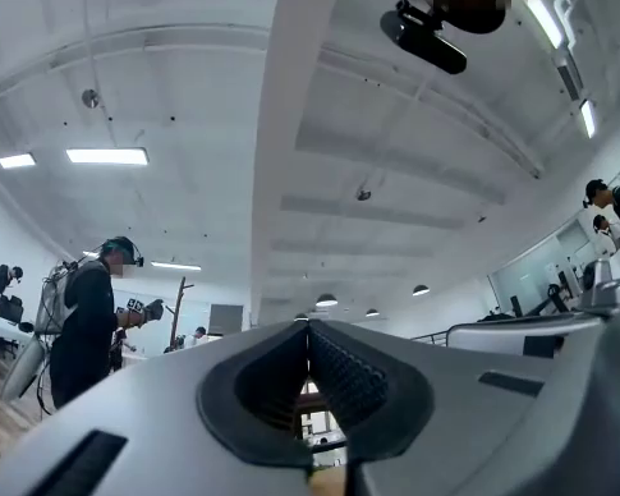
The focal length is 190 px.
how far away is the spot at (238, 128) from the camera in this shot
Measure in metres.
2.185 m
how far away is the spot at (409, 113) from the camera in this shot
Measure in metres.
2.042 m
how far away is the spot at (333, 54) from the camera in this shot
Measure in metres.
1.318 m
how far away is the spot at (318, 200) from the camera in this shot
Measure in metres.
3.582 m
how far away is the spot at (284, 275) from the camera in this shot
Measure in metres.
6.190 m
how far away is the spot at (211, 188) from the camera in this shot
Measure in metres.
3.068 m
